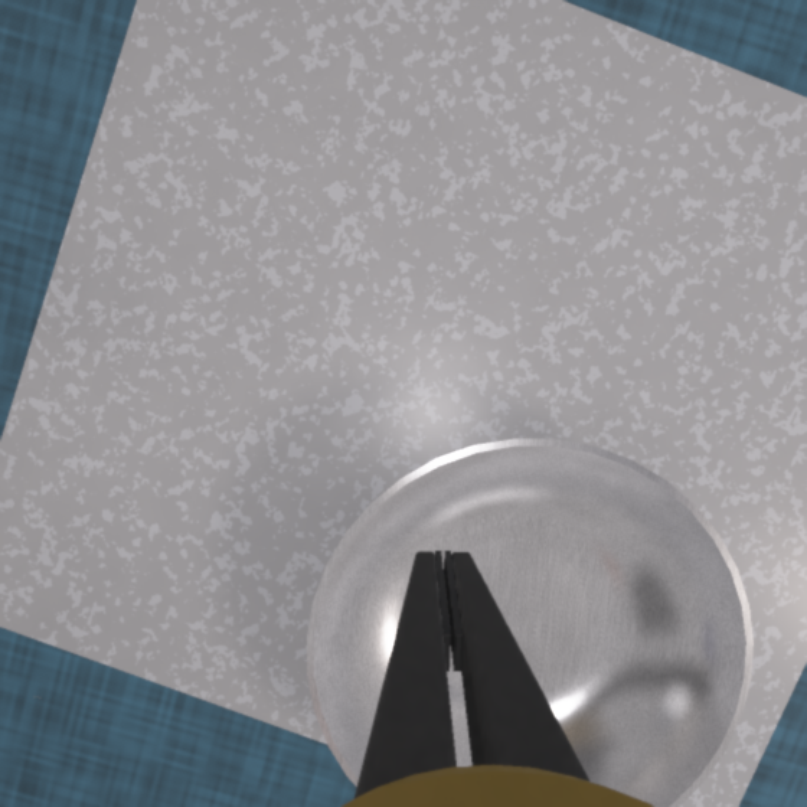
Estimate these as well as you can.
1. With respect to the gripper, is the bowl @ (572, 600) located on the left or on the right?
Right.
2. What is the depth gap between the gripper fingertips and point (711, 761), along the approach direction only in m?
0.051 metres.
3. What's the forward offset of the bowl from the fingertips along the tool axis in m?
0.101 metres.
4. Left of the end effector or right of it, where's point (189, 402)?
Left.
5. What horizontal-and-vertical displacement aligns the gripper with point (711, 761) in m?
0.119 metres right, 0.127 metres down.
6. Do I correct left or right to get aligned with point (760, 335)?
Right.
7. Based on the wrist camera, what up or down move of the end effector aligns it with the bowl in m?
0.084 metres down.
